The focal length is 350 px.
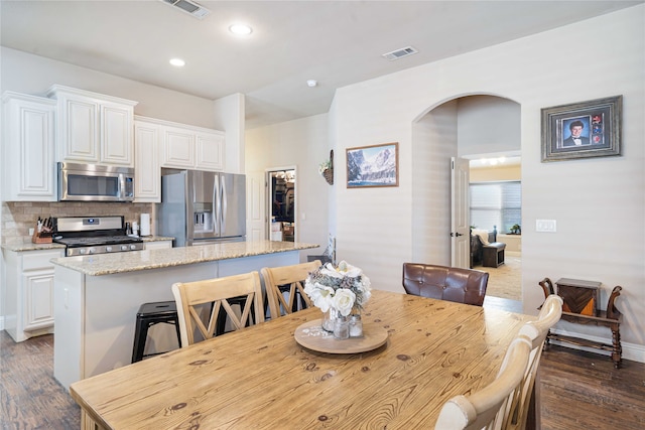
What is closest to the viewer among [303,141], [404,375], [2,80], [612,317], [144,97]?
[404,375]

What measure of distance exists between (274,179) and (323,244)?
1.69m

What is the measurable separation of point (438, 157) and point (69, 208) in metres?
4.45

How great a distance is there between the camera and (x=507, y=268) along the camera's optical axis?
750 cm

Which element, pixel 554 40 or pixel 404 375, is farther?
pixel 554 40

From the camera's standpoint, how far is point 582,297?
2.88m

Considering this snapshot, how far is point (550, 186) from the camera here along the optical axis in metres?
3.21

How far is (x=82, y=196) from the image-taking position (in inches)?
148

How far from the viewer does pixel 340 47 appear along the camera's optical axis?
3523 millimetres

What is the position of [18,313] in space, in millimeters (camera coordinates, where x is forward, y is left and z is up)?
(3242, 2807, -912)

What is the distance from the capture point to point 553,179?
10.5 ft

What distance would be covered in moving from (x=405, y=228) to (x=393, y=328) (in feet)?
8.88

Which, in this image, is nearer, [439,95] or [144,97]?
[439,95]

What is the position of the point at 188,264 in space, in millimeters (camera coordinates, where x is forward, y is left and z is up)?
(2449, 932, -345)

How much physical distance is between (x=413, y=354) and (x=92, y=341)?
189 cm

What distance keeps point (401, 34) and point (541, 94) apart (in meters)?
1.41

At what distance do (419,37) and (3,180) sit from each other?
4.36 metres

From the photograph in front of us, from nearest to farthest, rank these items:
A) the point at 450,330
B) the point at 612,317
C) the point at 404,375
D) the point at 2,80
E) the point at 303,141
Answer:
the point at 404,375
the point at 450,330
the point at 612,317
the point at 2,80
the point at 303,141

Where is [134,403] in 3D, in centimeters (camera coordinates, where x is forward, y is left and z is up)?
(93, 50, -50)

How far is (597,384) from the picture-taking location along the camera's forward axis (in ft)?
8.12

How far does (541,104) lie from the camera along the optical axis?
3.25 metres

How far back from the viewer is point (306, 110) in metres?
5.77
